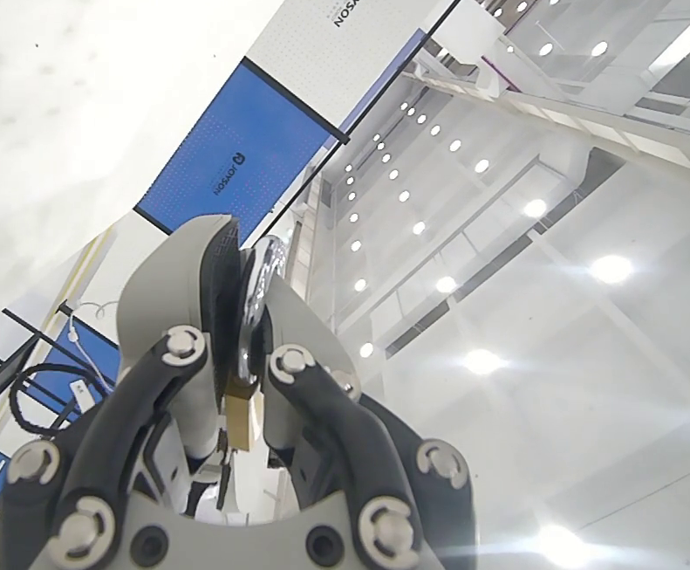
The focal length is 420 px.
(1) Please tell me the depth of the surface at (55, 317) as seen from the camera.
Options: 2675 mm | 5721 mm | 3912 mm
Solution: 3912 mm
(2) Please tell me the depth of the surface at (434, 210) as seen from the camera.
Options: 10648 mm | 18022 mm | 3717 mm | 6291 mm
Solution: 10648 mm
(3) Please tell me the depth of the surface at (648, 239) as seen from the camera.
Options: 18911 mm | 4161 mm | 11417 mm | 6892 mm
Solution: 6892 mm
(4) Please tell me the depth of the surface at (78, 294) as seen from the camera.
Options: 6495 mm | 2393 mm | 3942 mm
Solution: 3942 mm
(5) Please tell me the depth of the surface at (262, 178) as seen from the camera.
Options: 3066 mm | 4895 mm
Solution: 3066 mm
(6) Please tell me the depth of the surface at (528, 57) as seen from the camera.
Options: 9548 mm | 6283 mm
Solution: 9548 mm
